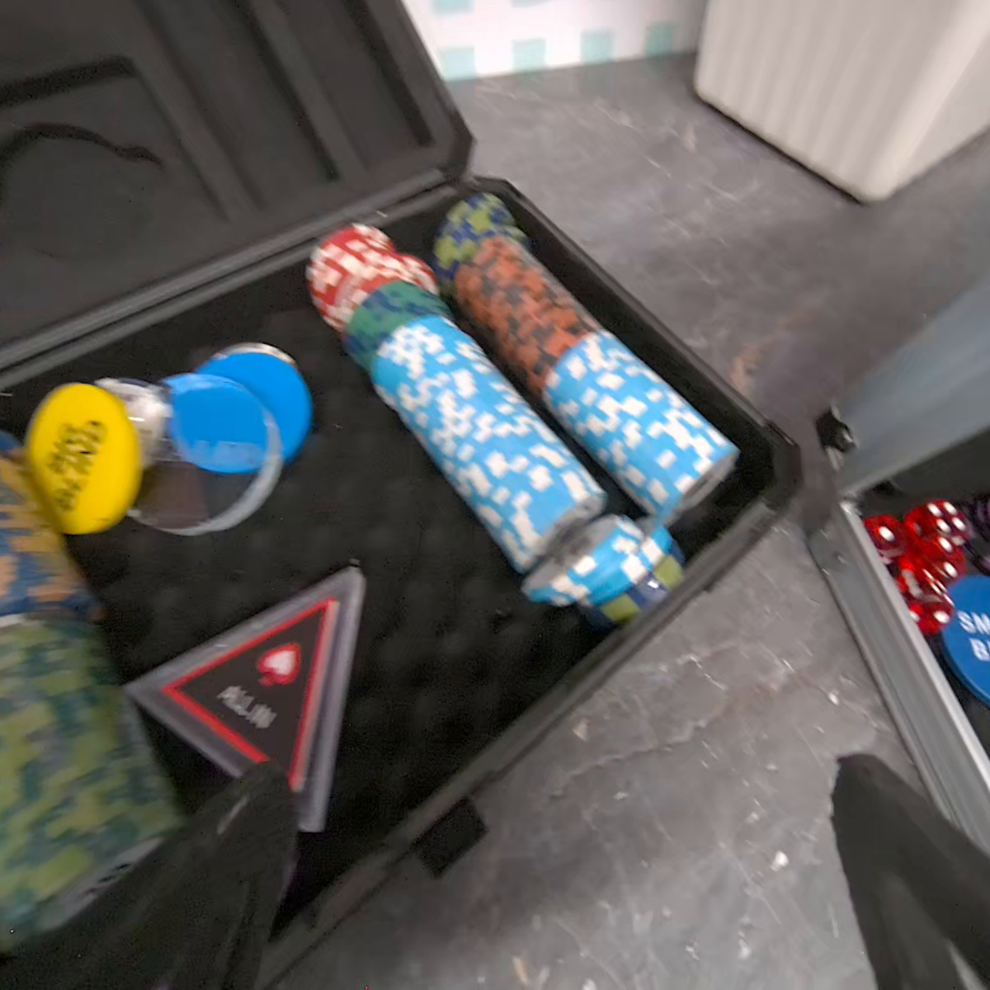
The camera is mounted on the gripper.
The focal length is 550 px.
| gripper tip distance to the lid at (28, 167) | 0.296 m |
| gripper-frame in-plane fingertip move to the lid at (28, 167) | 0.211 m left; 0.093 m up |
